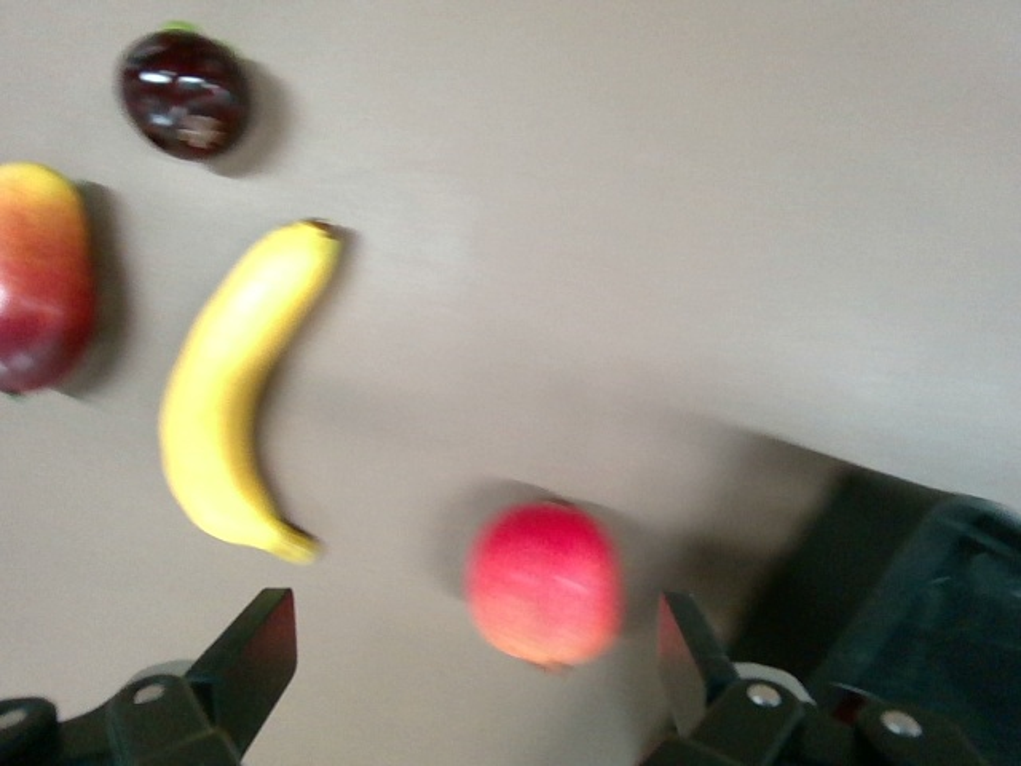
Q1. Camera-to-banana range (centimetres)?
A1. The banana sits about 33 cm away.

Q2. I need the width of the pomegranate. (Unit: centimetres)
A2. It's about 8 cm across.

Q3. Guess how far the pomegranate is from the lens. (Unit: centimetres)
A3. 28 cm, roughly.

Q4. The box — depth (centimetres)?
A4. It's 34 cm away.

